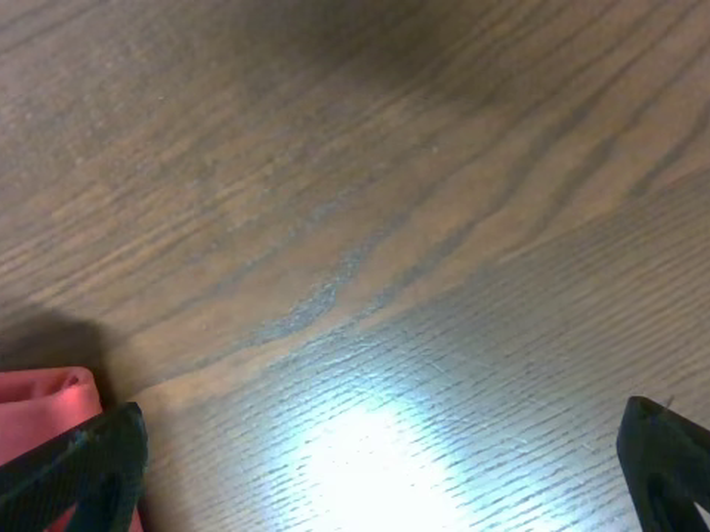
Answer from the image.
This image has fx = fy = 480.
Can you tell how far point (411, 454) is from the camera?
Estimated at 23.4 cm.
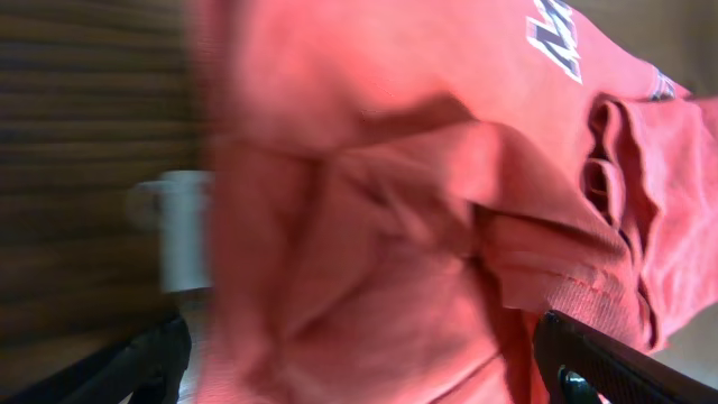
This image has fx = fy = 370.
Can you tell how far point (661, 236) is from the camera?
Estimated at 22.3 cm.
